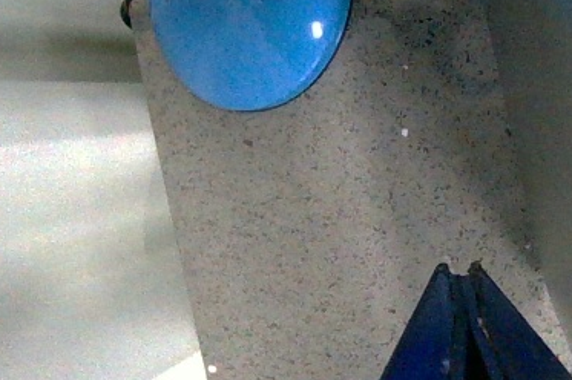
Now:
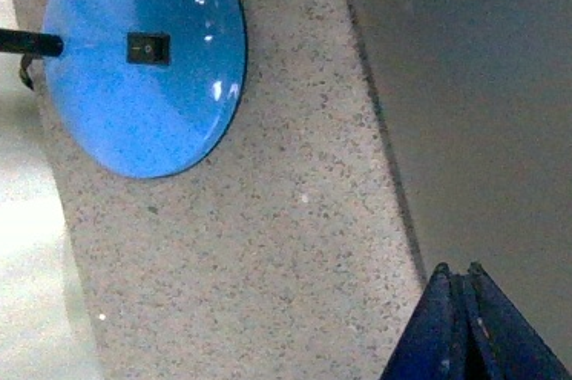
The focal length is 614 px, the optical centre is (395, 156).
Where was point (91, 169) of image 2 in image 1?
[186, 102]
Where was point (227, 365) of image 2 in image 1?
[316, 293]
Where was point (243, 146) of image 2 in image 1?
[343, 80]
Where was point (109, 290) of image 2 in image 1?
[199, 220]
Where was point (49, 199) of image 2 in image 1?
[141, 135]
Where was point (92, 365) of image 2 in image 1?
[180, 291]
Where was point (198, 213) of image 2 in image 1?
[294, 146]
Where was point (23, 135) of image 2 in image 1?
[118, 70]
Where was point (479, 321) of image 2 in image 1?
on the gripper
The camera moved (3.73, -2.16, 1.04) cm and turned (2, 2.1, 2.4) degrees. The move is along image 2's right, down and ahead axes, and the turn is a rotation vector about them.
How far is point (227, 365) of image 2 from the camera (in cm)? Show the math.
In image 1: (316, 293)
Lens distortion: small
Corrected for the turn = (316, 293) rotated by (-2, -2.1, -2.4) degrees = (299, 320)
Shift in x = 299 - 227 = 72 px
Pixels from centre = 299 - 395 = -96 px
Depth = (focal length * move right - pixels from centre * move ahead) / shift = (614 * 3.73 - (-96) * 1.04) / 72 = (2290.22 - (-99.84)) / 72 = 2390.06 / 72 = 33.2 cm
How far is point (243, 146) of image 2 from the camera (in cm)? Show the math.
In image 1: (343, 80)
Lens distortion: small
Corrected for the turn = (343, 80) rotated by (-2, -2.1, -2.4) degrees = (318, 104)
Shift in x = 318 - 243 = 75 px
Pixels from centre = 318 - 395 = -77 px
Depth = (focal length * move right - pixels from centre * move ahead) / shift = (614 * 3.73 - (-77) * 1.04) / 75 = (2290.22 - (-80.08)) / 75 = 2370.3 / 75 = 31.6 cm
